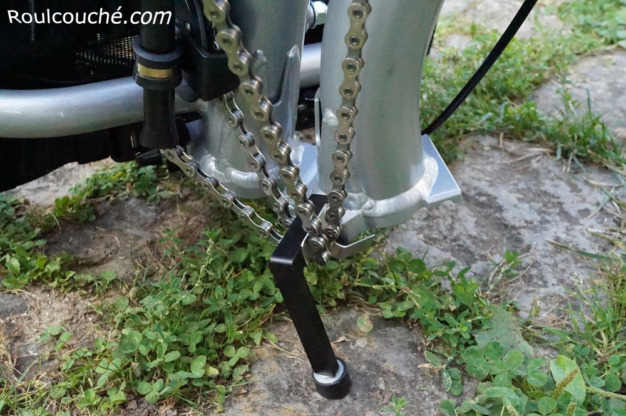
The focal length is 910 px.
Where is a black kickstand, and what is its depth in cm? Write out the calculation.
Location: (307, 311)
Endpoints: (287, 232), (332, 398)
Size in the image = √((332 - 287)² + (398 - 232)²) = 172 px
Real size ≈ 11.3 cm
Distance = focal length · real size / size in the image = 910 · 11.3 / 172 = 59.8 cm
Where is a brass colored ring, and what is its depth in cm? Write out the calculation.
Location: (154, 72)
Endpoints: (137, 69), (174, 75)
Size in the image = √((174 - 137)² + (75 - 69)²) = 37 px
Real size ≈ 2.3 cm
Distance = focal length · real size / size in the image = 910 · 2.3 / 37 = 56.6 cm
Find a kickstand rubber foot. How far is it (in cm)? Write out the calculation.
Location: (333, 383)
Endpoints: (318, 393), (348, 373)
Size in the image = √((348 - 318)² + (393 - 373)²) = 36 px
Real size ≈ 2.5 cm
Distance = focal length · real size / size in the image = 910 · 2.5 / 36 = 63.2 cm
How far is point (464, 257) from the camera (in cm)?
76.0
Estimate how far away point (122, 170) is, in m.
0.840
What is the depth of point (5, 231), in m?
0.756
